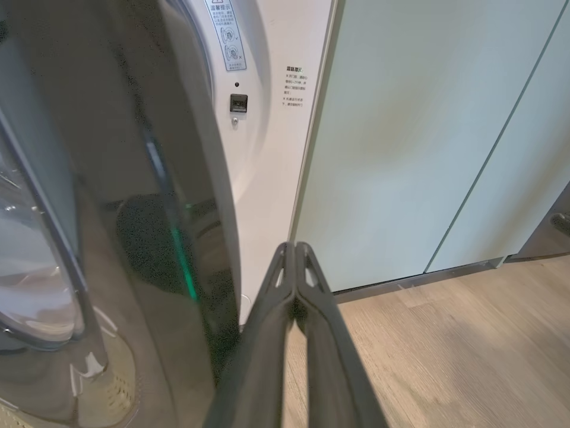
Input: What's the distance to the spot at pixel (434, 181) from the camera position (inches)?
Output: Somewhere near 21.7 in.
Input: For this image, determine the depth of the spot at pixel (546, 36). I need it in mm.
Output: Depth: 432 mm.
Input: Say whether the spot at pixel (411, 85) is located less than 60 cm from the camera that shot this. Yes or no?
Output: yes
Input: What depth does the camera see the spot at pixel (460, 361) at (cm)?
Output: Approximately 65.6 cm.
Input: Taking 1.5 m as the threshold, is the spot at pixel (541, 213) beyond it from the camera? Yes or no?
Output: no
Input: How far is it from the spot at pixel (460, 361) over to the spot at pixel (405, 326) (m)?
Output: 0.137 m or so.
